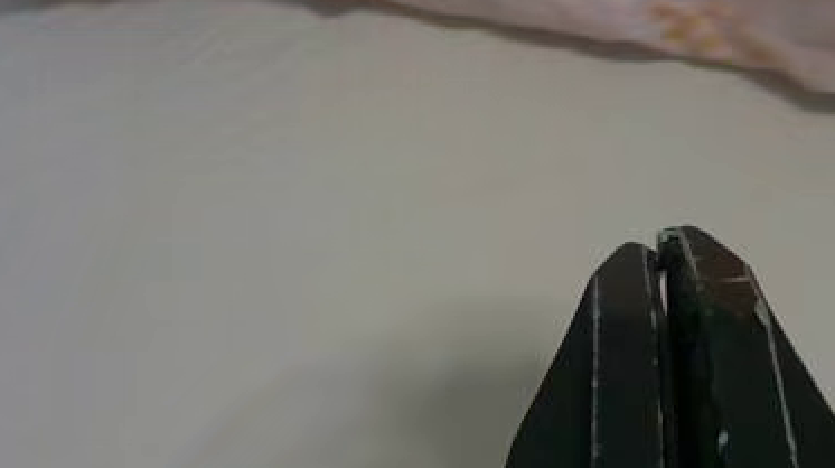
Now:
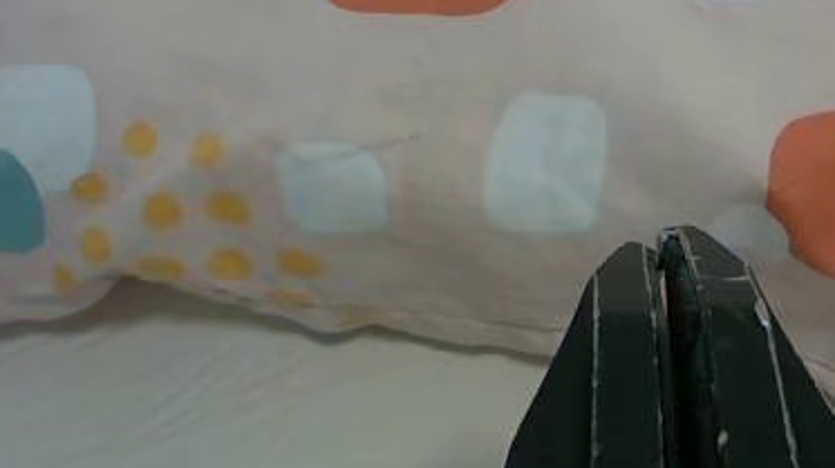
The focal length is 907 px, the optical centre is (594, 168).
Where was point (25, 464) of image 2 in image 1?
[66, 114]
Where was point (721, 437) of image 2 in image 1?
on the gripper
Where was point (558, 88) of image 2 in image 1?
out of view
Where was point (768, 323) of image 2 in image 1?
on the gripper
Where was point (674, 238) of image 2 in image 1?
on the gripper
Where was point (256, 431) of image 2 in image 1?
[260, 92]
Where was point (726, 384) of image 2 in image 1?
on the gripper
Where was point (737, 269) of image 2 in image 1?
on the gripper
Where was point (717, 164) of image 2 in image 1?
out of view
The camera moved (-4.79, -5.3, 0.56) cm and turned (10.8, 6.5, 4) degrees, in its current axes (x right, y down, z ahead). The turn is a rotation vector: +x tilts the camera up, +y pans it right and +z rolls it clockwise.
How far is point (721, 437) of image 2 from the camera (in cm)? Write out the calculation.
In image 1: it moves with the camera, so can't triangulate
Depth by eye ≈ 7.1 cm
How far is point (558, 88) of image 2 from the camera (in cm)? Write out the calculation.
In image 1: out of view, so can't triangulate
Depth by eye ≈ 25.9 cm
